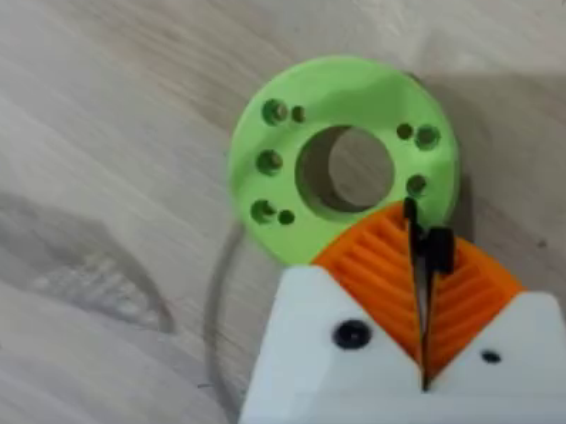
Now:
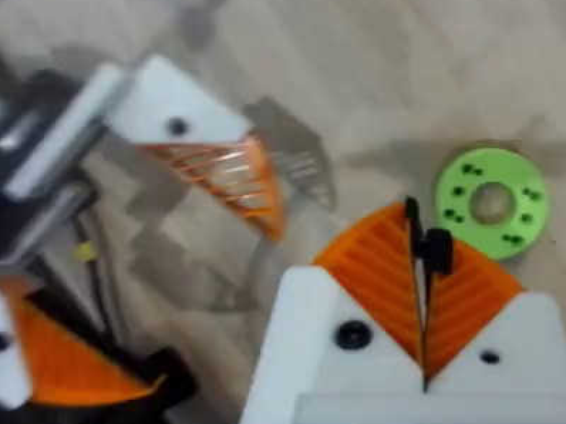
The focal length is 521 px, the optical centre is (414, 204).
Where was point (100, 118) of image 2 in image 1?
out of view
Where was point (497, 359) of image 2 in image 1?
on the gripper
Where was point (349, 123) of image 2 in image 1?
[129, 172]
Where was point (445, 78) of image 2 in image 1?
[246, 36]
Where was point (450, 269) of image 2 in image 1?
on the gripper
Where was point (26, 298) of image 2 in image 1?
out of view
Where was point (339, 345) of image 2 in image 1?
on the gripper
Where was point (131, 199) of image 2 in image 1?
out of view
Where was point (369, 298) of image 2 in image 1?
on the gripper
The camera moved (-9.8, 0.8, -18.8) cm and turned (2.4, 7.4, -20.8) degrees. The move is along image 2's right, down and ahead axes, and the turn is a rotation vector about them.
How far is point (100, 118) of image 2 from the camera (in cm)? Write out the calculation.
In image 1: out of view, so can't triangulate
Estimated depth ≈ 23.1 cm
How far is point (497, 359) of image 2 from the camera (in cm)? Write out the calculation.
In image 1: it moves with the camera, so can't triangulate
Estimated depth ≈ 14.5 cm
